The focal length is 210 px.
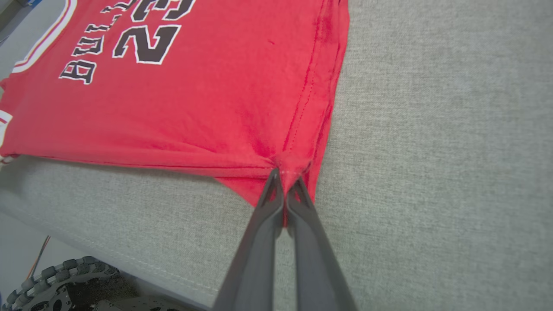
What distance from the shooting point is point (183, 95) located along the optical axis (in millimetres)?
165

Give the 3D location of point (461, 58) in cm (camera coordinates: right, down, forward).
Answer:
(11.1, -5.8, 12.1)

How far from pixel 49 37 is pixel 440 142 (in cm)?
44.9

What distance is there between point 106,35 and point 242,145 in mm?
224

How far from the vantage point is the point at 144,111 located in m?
0.172

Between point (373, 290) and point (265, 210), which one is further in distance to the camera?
point (373, 290)

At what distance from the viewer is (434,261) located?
10.1cm

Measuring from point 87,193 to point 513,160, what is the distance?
297mm

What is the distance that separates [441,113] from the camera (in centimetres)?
11.6

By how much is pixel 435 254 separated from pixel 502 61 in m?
0.116

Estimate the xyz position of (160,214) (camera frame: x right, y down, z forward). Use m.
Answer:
(-0.083, 0.043, 0.153)

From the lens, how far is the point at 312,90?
136 mm

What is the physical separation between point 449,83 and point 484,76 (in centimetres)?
1.9

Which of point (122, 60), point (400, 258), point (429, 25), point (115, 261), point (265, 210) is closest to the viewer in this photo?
point (265, 210)

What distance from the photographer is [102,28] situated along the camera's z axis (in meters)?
0.233

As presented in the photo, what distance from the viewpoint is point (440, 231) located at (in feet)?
0.340

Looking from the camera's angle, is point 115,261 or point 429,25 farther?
point 115,261

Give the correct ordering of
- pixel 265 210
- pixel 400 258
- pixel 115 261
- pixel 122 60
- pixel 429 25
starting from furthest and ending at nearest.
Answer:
pixel 122 60
pixel 115 261
pixel 429 25
pixel 400 258
pixel 265 210

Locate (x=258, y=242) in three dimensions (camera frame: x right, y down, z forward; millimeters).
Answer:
(-5, 27, 64)

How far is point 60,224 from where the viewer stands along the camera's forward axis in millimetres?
186

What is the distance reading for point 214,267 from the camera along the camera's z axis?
0.439 ft

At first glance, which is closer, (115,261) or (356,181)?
(356,181)

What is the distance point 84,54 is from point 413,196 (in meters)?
0.334
